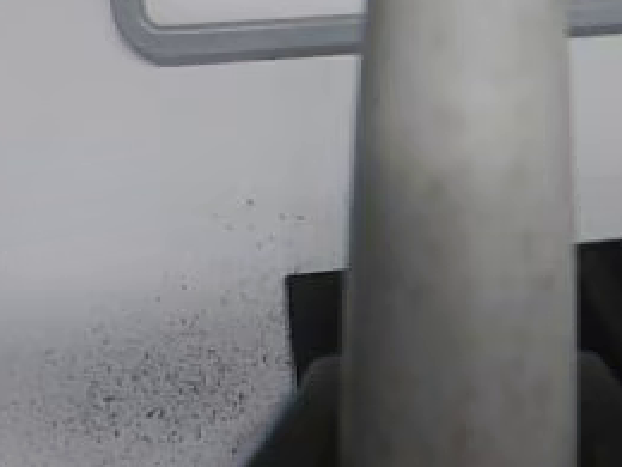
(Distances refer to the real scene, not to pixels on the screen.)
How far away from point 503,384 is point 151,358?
0.237 metres

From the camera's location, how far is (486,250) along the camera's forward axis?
88mm

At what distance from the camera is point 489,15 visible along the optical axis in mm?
89

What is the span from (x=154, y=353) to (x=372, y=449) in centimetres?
23.0

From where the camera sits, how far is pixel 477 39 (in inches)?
3.48

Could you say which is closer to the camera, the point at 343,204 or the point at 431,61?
the point at 431,61

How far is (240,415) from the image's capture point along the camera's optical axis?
321 mm

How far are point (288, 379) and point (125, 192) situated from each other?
65 mm

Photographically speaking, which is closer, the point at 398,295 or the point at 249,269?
the point at 398,295

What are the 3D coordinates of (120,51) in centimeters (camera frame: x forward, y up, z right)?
(30.4, 4.6, -4.7)

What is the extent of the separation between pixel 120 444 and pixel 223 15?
11.6 cm

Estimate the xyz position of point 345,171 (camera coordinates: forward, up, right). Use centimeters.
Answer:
(31.0, 1.6, 0.9)

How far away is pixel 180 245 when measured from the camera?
0.313 metres

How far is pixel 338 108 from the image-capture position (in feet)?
1.008

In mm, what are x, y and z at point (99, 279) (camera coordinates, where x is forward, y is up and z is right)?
(314, -12, -54)

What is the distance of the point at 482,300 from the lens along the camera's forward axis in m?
0.088

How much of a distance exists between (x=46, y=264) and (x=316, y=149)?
7.4 cm

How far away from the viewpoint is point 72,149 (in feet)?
1.011

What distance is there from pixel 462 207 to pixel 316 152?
0.222 m

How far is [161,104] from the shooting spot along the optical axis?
0.306 meters

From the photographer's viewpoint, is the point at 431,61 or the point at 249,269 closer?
the point at 431,61
